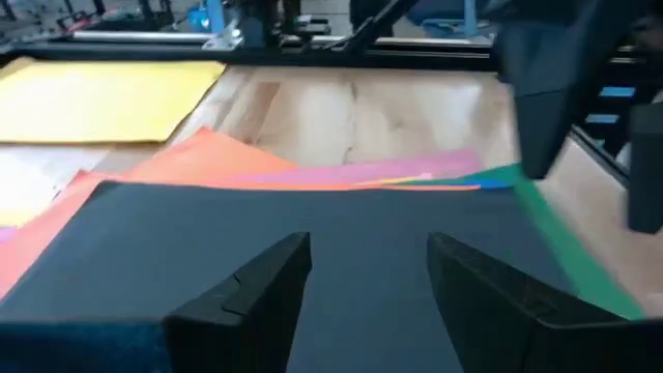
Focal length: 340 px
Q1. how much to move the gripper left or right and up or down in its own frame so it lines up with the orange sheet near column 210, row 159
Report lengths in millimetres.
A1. 120 millimetres to the left and 20 millimetres down.

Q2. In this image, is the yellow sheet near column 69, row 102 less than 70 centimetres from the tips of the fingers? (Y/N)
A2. Y.

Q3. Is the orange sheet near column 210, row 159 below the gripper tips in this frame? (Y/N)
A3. N.

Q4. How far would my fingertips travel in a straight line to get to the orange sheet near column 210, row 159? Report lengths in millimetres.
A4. 225 millimetres.

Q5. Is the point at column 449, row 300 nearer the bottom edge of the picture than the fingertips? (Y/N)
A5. Y.

